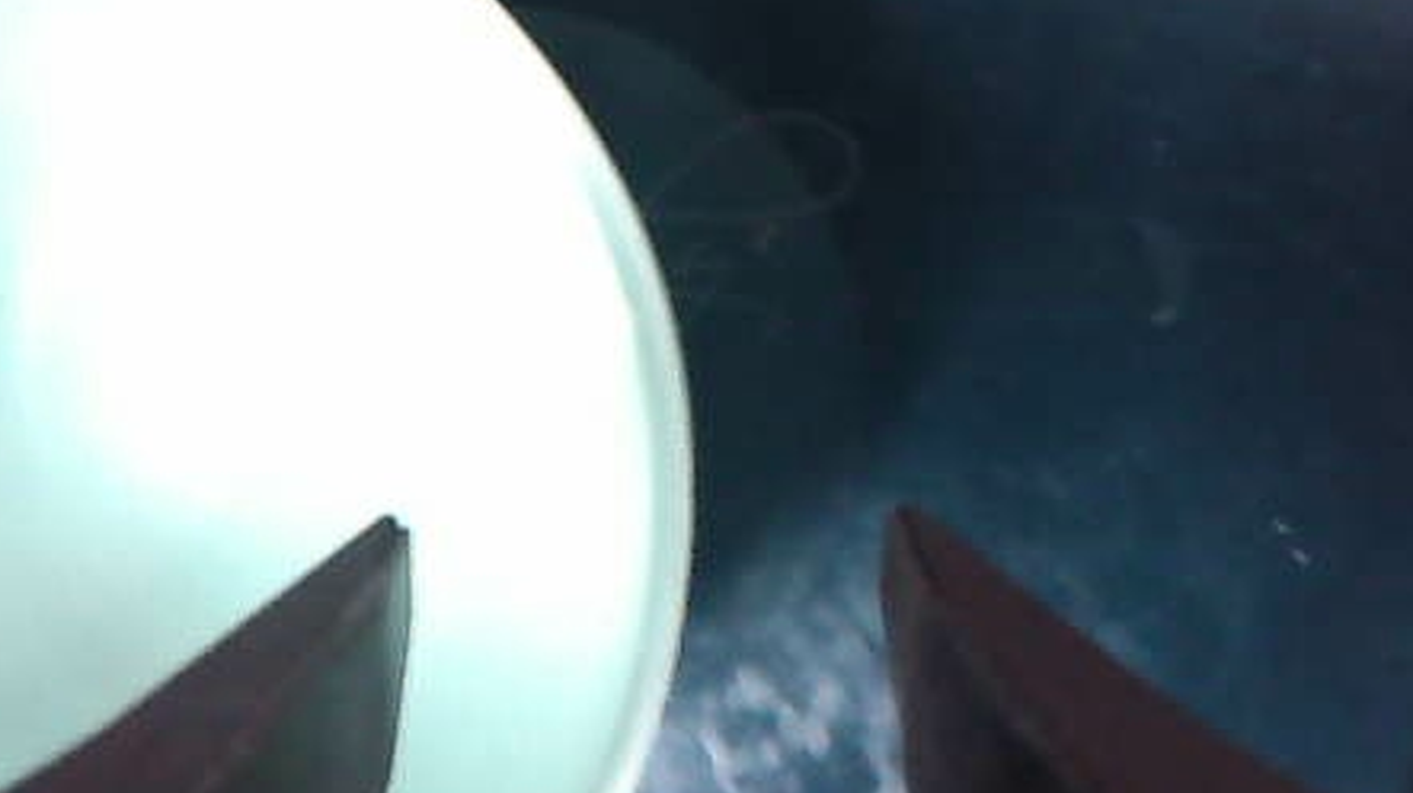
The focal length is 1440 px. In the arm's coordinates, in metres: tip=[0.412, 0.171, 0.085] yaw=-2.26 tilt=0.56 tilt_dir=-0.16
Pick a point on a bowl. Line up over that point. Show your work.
Bowl: pixel (71, 343)
Going straight down, the gripper lands at: (650, 559)
Offset right in the picture ~ -0.088 m
Offset up in the picture ~ 0.018 m
Picture right, in the arm's axes = (cos(yaw), sin(yaw)) = (cos(-2.26), sin(-2.26)) = (-0.636, -0.772)
Picture up, in the arm's axes = (-sin(yaw), cos(yaw)) = (0.772, -0.636)
Move = offset right * picture right + offset up * picture up = -0.088 * (-0.636, -0.772) + 0.018 * (0.772, -0.636) = (0.070, 0.056) m
New position = tip + move = (0.412, 0.171) + (0.070, 0.056) = (0.482, 0.227) m
Length of the move = sqrt(0.070**2 + 0.056**2) = 0.090 m
Lined up to begin with (within 0.02 m)? 0.090 >= 0.02, so no
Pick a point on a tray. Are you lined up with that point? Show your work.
Tray: pixel (1123, 91)
Going straight down, the gripper lands at: (650, 559)
Offset right in the picture ~ 0.040 m
Offset up in the picture ~ 0.047 m
Picture right, in the arm's axes = (cos(yaw), sin(yaw)) = (cos(-2.26), sin(-2.26)) = (-0.636, -0.772)
Picture up, in the arm's axes = (-sin(yaw), cos(yaw)) = (0.772, -0.636)
Move = offset right * picture right + offset up * picture up = 0.040 * (-0.636, -0.772) + 0.047 * (0.772, -0.636) = (0.011, -0.061) m
New position = tip + move = (0.412, 0.171) + (0.011, -0.061) = (0.423, 0.110) m
Length of the move = sqrt(0.011**2 + (-0.061)**2) = 0.062 m
Lined up (within 0.02 m)? 0.062 >= 0.02, so no
